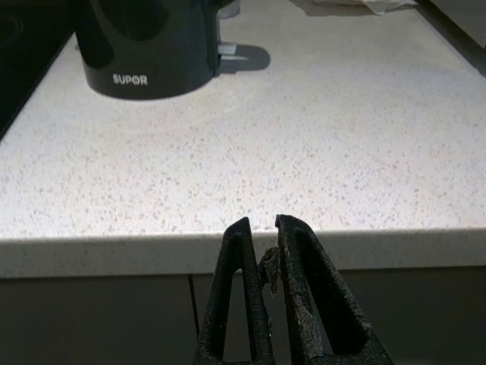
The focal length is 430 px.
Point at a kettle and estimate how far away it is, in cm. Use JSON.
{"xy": [152, 51], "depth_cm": 38.4}
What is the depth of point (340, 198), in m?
0.310
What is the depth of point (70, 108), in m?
0.404
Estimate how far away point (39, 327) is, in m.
0.394
